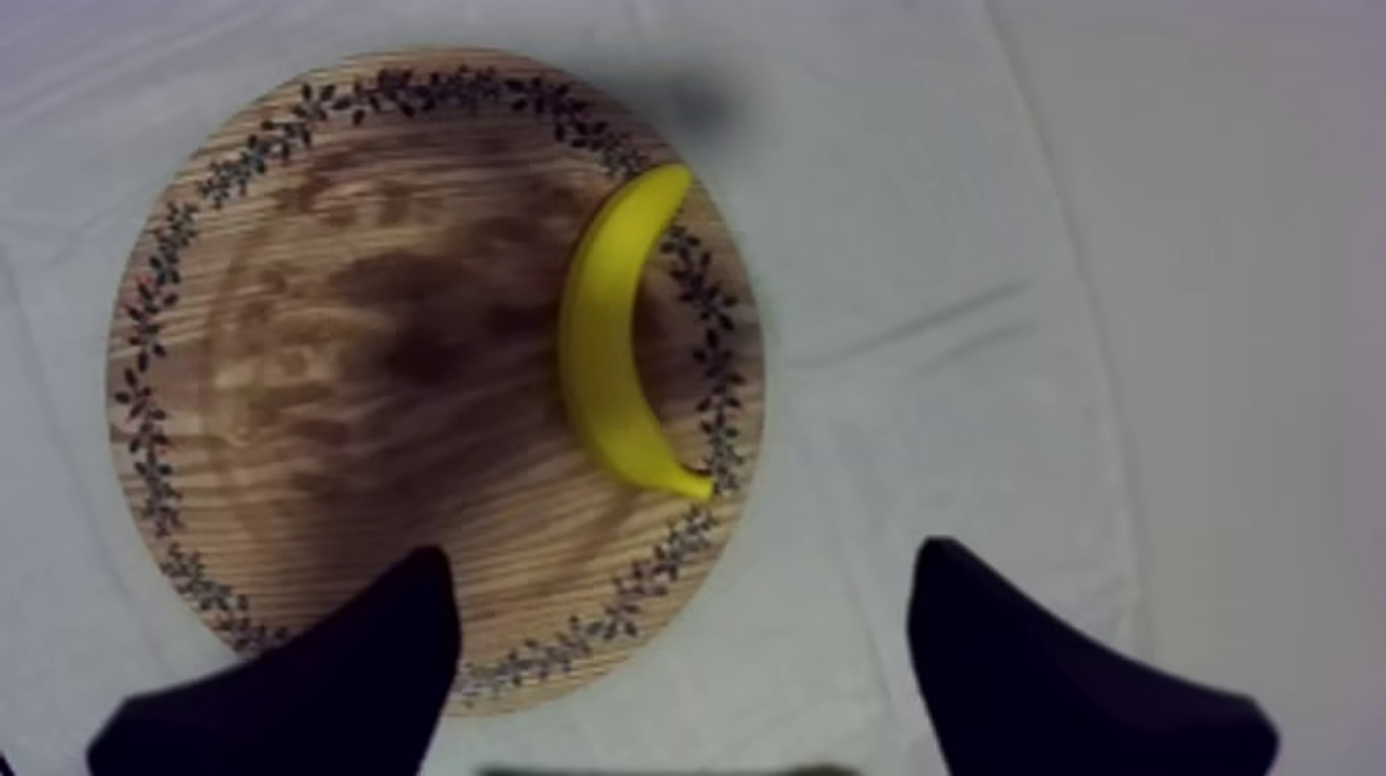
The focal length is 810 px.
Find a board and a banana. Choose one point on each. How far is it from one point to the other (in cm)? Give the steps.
Board: at (351, 351), depth ≈ 32.7 cm
Banana: at (615, 341), depth ≈ 32.9 cm
Offset in the image plane ≈ 11.8 cm
Depth offset = 32.9 - 32.7 = 0.2 cm
Total distance = sqrt(offset in the image plane^2 + depth offset^2) = sqrt(11.8^2 + 0.2^2) = 11.8 cm
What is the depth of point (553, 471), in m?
0.355
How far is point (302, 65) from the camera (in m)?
0.309
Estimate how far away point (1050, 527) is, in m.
0.447
